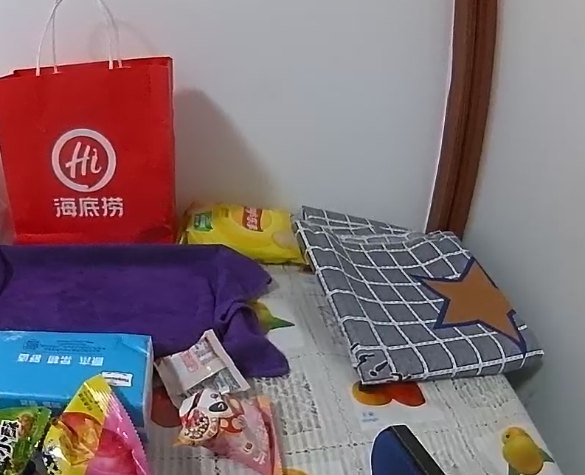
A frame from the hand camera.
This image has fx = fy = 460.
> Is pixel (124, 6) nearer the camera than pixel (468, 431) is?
No.
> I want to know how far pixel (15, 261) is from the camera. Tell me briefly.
Maybe 537 mm.
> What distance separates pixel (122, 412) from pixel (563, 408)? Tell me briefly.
Best guess: 517 mm.
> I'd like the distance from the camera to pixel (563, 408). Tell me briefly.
Approximately 475 mm.
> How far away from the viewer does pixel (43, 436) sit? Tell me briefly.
Close to 266 mm.
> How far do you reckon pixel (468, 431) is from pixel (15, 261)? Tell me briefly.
Approximately 598 mm.
